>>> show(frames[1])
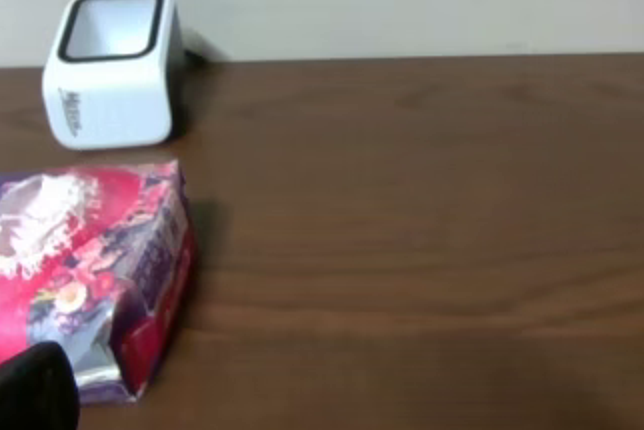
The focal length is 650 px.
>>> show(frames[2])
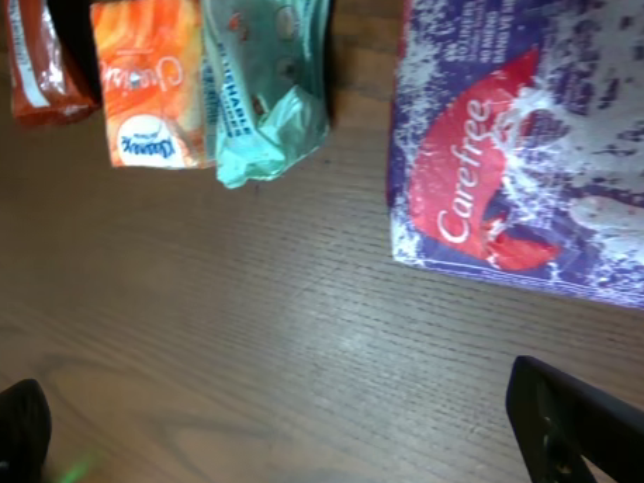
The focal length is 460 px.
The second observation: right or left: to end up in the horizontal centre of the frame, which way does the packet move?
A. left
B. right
B

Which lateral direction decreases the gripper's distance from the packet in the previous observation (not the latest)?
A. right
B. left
B

